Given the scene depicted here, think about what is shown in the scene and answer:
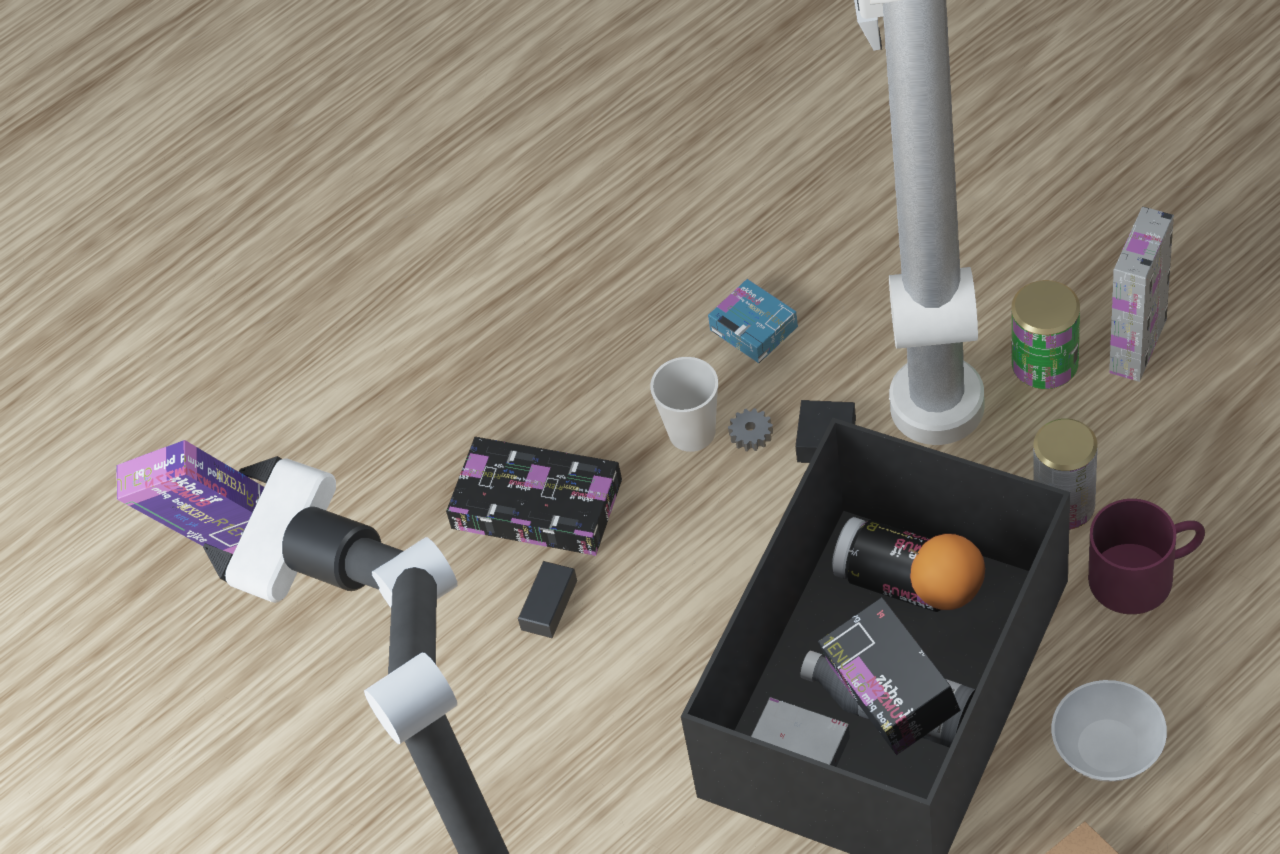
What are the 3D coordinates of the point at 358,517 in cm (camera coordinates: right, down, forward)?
(-31.2, 10.0, 313.9)

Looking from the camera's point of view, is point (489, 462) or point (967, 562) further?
point (489, 462)

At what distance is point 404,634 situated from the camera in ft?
8.068

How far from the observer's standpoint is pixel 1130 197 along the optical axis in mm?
3277

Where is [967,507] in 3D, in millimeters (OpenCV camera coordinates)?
(342, 84, 2953)

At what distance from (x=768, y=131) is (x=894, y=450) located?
0.613 m

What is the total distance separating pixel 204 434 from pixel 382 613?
0.335m

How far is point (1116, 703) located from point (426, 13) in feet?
4.262

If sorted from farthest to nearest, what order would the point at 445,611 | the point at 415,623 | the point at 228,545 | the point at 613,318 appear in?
the point at 613,318
the point at 445,611
the point at 228,545
the point at 415,623

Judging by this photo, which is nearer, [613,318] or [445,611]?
[445,611]

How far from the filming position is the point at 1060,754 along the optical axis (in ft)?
9.298

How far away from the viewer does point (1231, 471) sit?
119.98 inches

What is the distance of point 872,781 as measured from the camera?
269.1 cm

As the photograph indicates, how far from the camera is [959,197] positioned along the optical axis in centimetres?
330.5

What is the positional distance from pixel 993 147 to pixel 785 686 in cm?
76.4

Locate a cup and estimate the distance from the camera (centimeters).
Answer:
[687,401], 315.0 centimeters

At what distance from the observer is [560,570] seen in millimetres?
3037

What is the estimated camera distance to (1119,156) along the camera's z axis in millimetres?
3314

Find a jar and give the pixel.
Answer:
(878, 559)
